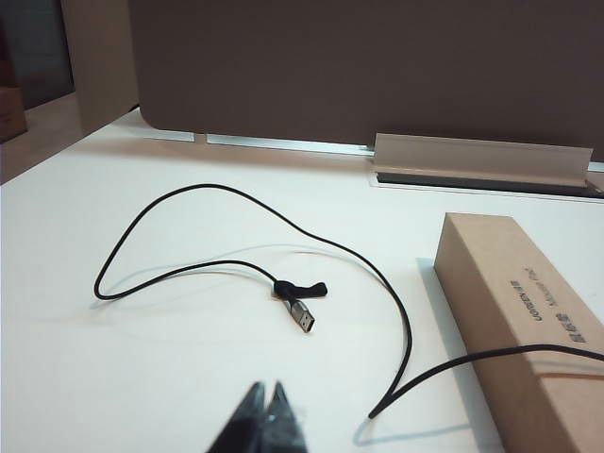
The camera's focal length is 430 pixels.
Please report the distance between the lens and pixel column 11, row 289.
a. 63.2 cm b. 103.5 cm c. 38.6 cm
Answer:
c
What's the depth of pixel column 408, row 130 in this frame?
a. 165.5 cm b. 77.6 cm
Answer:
b
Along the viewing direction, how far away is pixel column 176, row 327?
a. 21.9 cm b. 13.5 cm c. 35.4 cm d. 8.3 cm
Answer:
c
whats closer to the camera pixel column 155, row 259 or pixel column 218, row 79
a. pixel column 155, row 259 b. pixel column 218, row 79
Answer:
a
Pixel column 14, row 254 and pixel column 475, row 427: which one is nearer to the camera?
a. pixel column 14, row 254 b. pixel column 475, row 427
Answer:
b
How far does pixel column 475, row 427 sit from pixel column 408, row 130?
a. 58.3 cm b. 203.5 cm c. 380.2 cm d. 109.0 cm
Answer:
a
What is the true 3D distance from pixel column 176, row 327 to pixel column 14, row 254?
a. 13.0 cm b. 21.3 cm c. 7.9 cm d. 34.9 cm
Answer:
b
